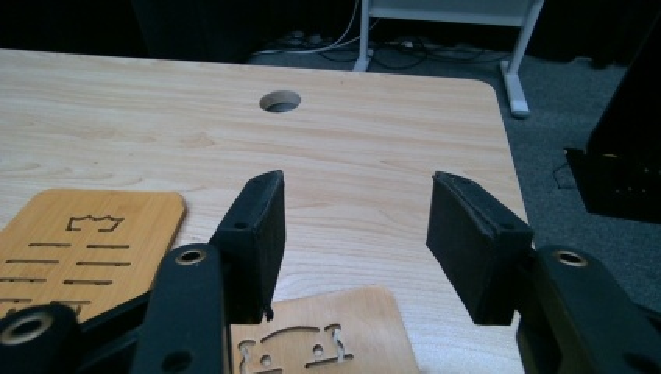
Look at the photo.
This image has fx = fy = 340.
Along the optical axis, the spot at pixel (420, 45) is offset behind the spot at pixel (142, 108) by 1.52 m.
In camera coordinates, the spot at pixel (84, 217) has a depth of 0.28 m.
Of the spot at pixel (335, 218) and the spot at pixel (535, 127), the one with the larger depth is the spot at pixel (535, 127).
